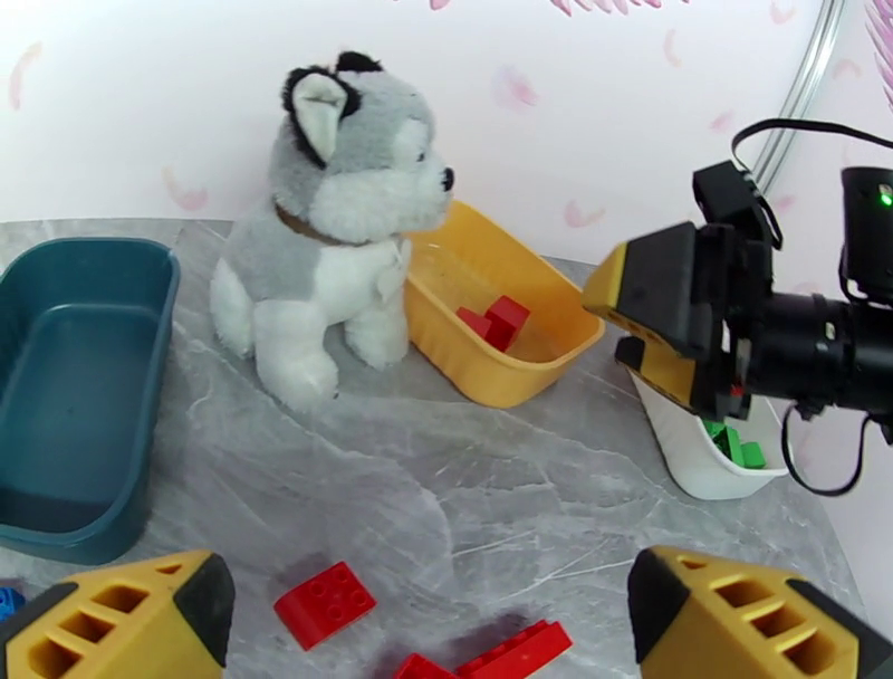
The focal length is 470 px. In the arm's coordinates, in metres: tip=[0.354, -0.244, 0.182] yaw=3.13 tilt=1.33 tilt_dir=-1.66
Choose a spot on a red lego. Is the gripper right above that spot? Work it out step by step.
Red lego: at (333, 600)
Where the gripper would land: (337, 671)
Gap right in the picture ≈ -0.007 m
Gap up in the picture ≈ 0.039 m
Picture right, in the arm's axes = (cos(yaw), sin(yaw)) = (cos(3.13), sin(3.13)) = (-1.000, 0.012)
Picture up, in the arm's axes = (-sin(yaw), cos(yaw)) = (-0.012, -1.000)
Move = gap right × picture right + gap up × picture up = -0.007 × (-1.000, 0.012) + 0.039 × (-0.012, -1.000) = (0.007, -0.039) m
Goal = tip + move = (0.354, -0.244) + (0.007, -0.039) = (0.361, -0.283) m
Distance to move = √(0.007² + (-0.039)²) = 0.040 m
Lined up (within 0.02 m)? 0.040 ≥ 0.02, so no
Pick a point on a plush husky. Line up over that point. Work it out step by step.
Plush husky: at (314, 260)
Where the gripper would land: (337, 671)
Gap right in the picture ≈ -0.055 m
Gap up in the picture ≈ 0.207 m
Picture right, in the arm's axes = (cos(yaw), sin(yaw)) = (cos(3.13), sin(3.13)) = (-1.000, 0.012)
Picture up, in the arm's axes = (-sin(yaw), cos(yaw)) = (-0.012, -1.000)
Move = gap right × picture right + gap up × picture up = -0.055 × (-1.000, 0.012) + 0.207 × (-0.012, -1.000) = (0.053, -0.208) m
Goal = tip + move = (0.354, -0.244) + (0.053, -0.208) = (0.407, -0.452) m
Distance to move = √(0.053² + (-0.208)²) = 0.215 m
Lined up already (within 0.02 m)? 0.215 ≥ 0.02, so no
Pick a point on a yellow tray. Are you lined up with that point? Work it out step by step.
Yellow tray: at (467, 263)
Where the gripper would land: (337, 671)
Gap right in the picture ≈ 0.089 m
Gap up in the picture ≈ 0.411 m
Picture right, in the arm's axes = (cos(yaw), sin(yaw)) = (cos(3.13), sin(3.13)) = (-1.000, 0.012)
Picture up, in the arm's axes = (-sin(yaw), cos(yaw)) = (-0.012, -1.000)
Move = gap right × picture right + gap up × picture up = 0.089 × (-1.000, 0.012) + 0.411 × (-0.012, -1.000) = (-0.094, -0.410) m
Goal = tip + move = (0.354, -0.244) + (-0.094, -0.410) = (0.260, -0.654) m
Distance to move = √((-0.094)² + (-0.410)²) = 0.421 m
Lined up (within 0.02 m)? 0.421 ≥ 0.02, so no
